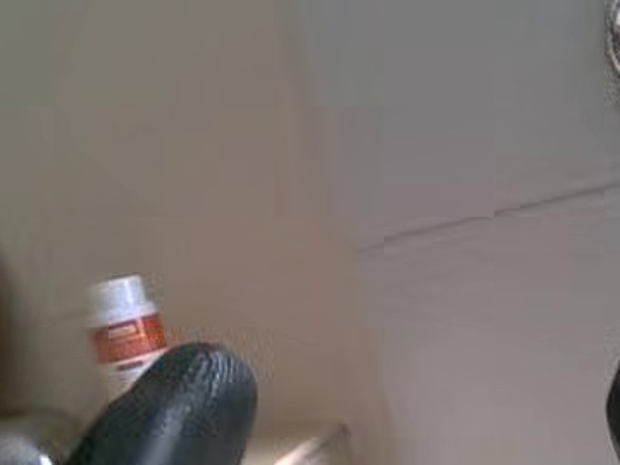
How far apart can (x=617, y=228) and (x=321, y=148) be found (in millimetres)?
221

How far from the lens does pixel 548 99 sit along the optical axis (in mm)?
450

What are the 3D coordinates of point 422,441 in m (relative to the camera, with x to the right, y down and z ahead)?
(0.084, 0.156, 0.508)

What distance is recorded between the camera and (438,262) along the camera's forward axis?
0.49 m

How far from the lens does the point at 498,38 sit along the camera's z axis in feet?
1.52

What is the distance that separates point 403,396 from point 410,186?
0.511 ft

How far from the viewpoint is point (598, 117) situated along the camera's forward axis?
0.43 metres

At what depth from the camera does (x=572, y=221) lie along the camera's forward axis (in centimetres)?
44.6

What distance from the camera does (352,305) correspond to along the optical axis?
52.9 cm

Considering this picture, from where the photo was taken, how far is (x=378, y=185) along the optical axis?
51.3cm

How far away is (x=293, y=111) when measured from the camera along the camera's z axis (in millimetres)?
543

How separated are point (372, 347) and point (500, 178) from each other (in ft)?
0.52

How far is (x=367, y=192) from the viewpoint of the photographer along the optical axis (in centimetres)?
51.8

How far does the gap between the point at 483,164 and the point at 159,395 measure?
42.0cm

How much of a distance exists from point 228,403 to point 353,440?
464mm

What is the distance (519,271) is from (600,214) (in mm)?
65

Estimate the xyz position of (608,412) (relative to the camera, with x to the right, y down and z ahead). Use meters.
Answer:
(0.045, 0.027, 0.099)

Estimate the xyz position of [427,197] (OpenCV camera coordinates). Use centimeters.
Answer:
(8.4, -2.5, 49.5)
